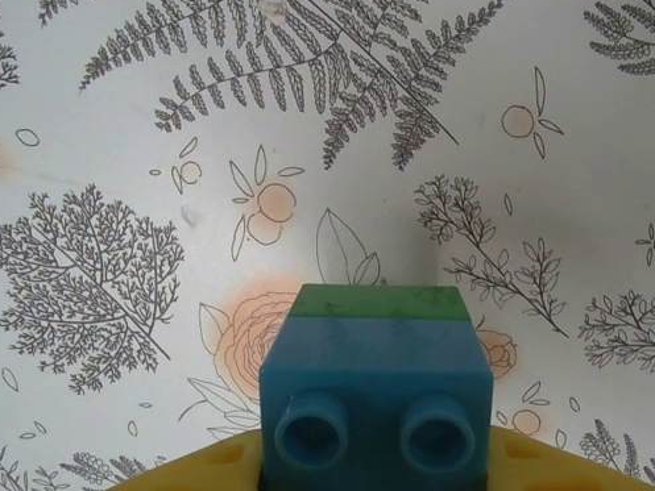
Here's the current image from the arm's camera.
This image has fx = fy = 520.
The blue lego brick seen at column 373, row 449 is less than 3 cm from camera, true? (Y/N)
N
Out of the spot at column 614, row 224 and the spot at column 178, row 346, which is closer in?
the spot at column 614, row 224
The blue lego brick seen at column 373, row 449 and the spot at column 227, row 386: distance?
9.3 cm
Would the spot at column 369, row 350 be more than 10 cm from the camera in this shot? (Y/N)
N
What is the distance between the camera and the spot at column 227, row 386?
15.6 cm
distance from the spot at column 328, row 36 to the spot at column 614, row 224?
9.0 cm
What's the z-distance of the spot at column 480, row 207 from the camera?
13.6 cm
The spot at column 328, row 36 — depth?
13.0 cm
